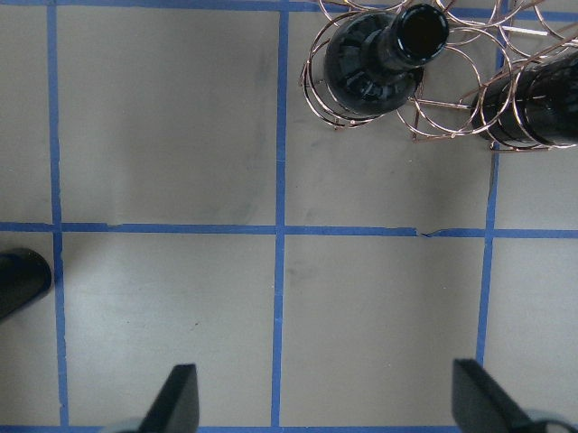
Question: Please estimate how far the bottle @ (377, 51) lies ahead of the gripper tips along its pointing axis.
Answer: 3.6 in

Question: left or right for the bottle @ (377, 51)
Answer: right

